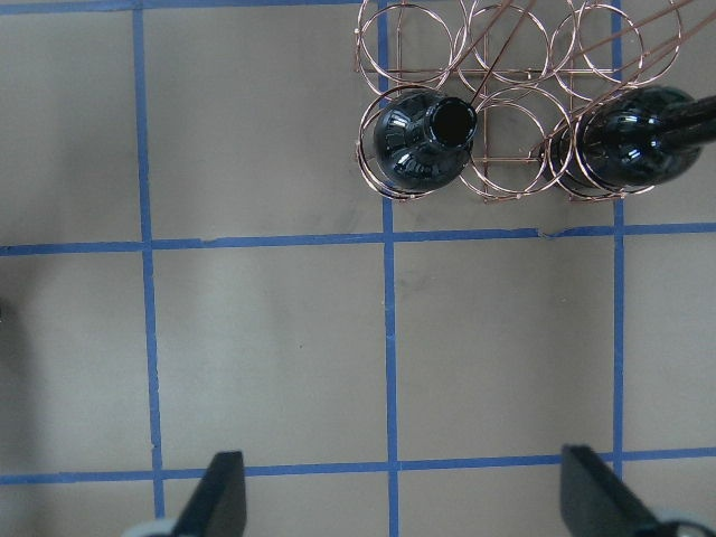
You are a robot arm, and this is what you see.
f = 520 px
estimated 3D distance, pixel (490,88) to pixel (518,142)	0.061 m
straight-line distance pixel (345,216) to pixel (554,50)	0.268 m
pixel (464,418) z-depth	0.542 m
